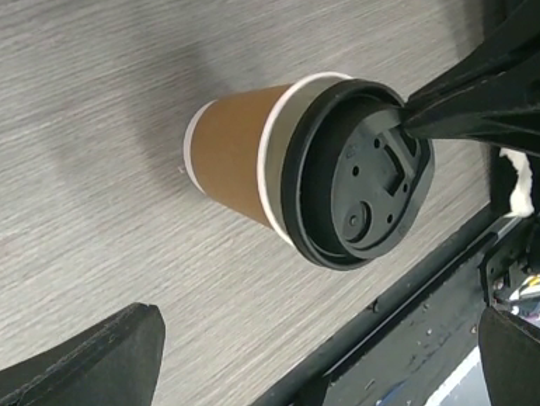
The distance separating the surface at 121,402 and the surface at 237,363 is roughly 261 millimetres.
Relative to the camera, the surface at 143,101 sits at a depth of 307 millimetres.
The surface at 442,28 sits 456 millimetres from the camera.
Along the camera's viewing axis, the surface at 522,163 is 507 millimetres out.
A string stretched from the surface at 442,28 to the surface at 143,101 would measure 273 millimetres.
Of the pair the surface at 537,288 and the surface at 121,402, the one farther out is the surface at 537,288.
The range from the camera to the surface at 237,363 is 372 millimetres.
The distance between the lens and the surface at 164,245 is 326 millimetres.
